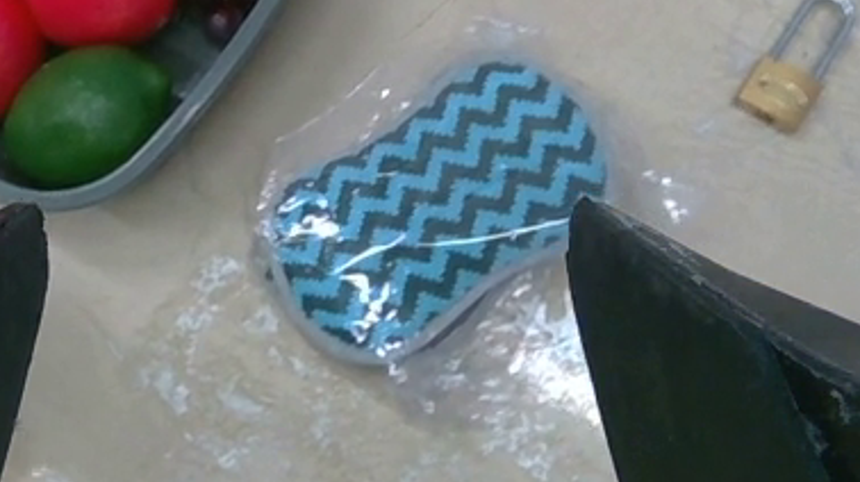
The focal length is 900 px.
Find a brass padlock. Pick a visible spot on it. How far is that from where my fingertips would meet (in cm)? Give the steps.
Where the fingertips would meet: pixel (305, 221), depth ≈ 14.9 cm
Brass padlock: pixel (779, 94), depth ≈ 41.2 cm
Ahead = object depth − fingertip depth = 41.2 − 14.9 = 26.3 cm
Right of the fingertips ≈ 21.7 cm
Down from the fingertips ≈ -2.7 cm
Distance = √(ahead² + right² + down²) = √(26.3² + 21.7² + (-2.7)²) = 34.2 cm
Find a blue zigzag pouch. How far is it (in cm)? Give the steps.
Position in the image: (394, 235)
Opposite edges: (288, 310), (584, 111)
Size in pixels = √((584 − 288)² + (310 − 111)²) = 357 px
Physical size ≈ 15.0 cm
Depth = focal length × physical size ÷ size in pixels = 900 × 15.0 ÷ 357 = 37.8 cm
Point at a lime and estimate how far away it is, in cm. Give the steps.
Position in the image: (96, 101)
Opposite edges: (23, 173), (142, 54)
Size in pixels = √((142 − 23)² + (173 − 54)²) = 168 px
Physical size ≈ 7.6 cm
Depth = focal length × physical size ÷ size in pixels = 900 × 7.6 ÷ 168 = 40.7 cm
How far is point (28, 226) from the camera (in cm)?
14.0
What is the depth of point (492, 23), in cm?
45.1
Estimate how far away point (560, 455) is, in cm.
39.0
